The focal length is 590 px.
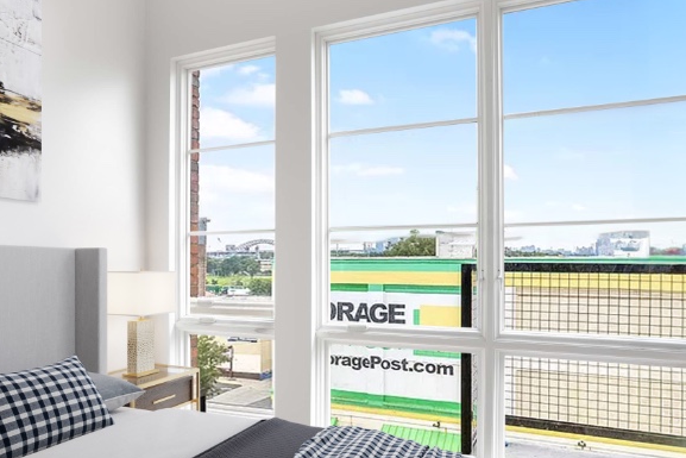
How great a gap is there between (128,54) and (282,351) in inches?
80.0

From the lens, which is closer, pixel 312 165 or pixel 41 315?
pixel 41 315

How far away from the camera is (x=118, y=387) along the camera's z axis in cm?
243

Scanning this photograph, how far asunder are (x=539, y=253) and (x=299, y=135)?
1.39 meters

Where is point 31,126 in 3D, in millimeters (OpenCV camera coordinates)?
(-1509, -498, 2714)

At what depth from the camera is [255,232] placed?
11.5ft

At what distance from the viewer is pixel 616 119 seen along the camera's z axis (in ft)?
9.86

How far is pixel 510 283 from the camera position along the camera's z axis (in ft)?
10.1

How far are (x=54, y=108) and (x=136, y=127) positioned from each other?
703mm

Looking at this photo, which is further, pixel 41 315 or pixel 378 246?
pixel 378 246

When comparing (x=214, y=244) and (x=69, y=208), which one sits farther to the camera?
(x=214, y=244)

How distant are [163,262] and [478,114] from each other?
78.7 inches

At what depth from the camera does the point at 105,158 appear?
3281 mm

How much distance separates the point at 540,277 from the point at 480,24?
1.30 m

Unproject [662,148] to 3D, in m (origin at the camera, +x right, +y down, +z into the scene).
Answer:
(1.40, -0.35, 2.94)

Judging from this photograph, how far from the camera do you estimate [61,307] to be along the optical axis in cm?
272

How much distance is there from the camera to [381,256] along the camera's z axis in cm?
329

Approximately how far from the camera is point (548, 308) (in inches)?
119

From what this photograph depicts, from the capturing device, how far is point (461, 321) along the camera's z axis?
3.14m

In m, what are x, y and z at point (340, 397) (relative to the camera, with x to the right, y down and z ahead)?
(-0.02, 0.96, 3.33)

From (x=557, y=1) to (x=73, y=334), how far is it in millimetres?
2880
